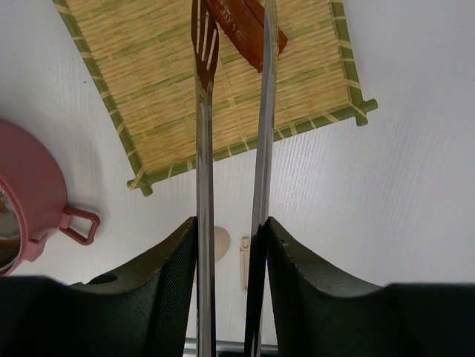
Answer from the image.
> The handle near (71, 212) — how wide is it in reality, in inches?
1.3 in
> depth from camera for the handle near (71, 212)
(in inches)
11.4 in
